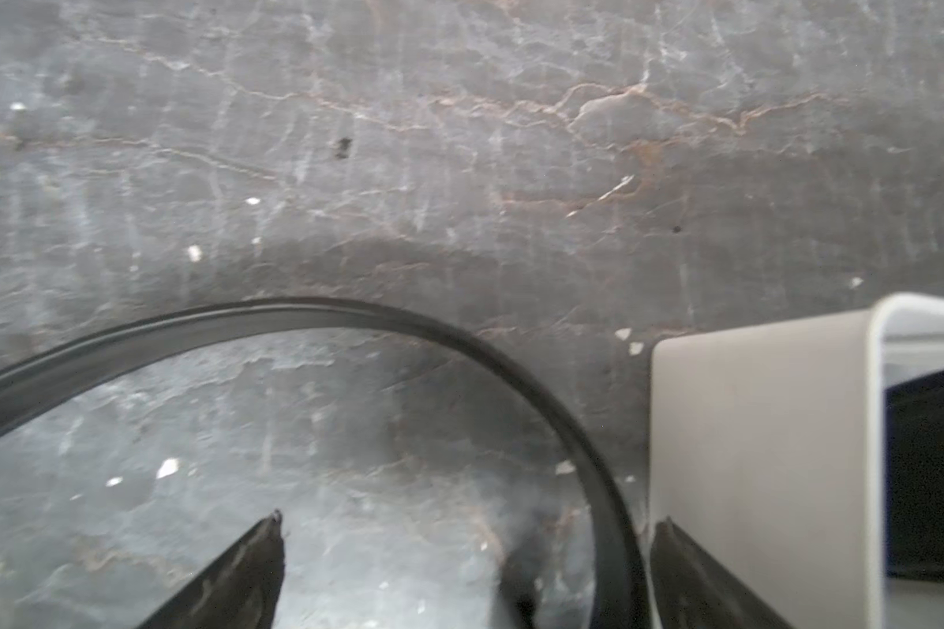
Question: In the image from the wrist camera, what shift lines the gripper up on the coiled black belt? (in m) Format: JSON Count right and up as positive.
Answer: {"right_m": 0.051, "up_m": -0.058}

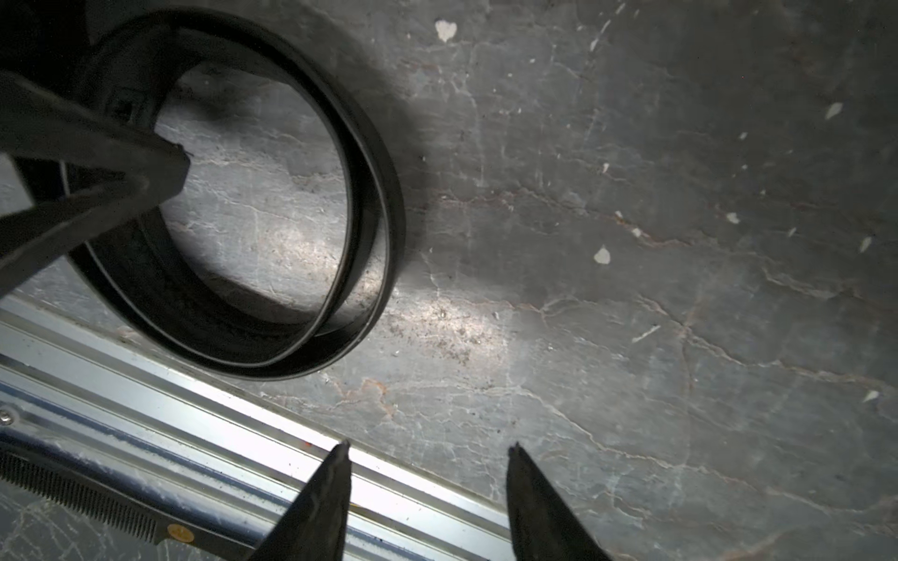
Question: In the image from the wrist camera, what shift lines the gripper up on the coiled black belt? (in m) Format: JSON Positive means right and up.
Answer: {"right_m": -0.135, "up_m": 0.032}

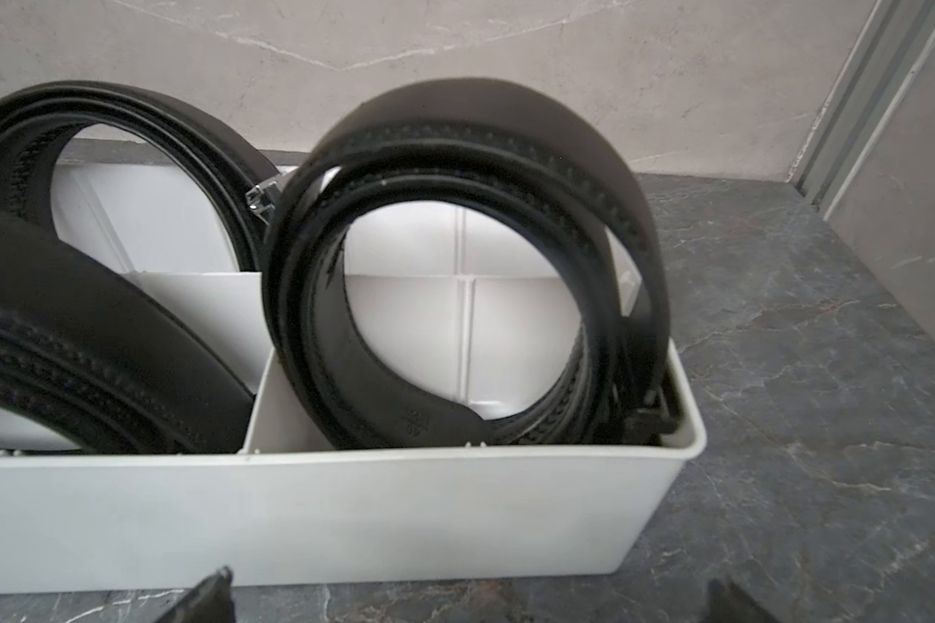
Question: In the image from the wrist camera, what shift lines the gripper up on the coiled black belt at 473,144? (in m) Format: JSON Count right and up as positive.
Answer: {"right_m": -0.002, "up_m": 0.075}

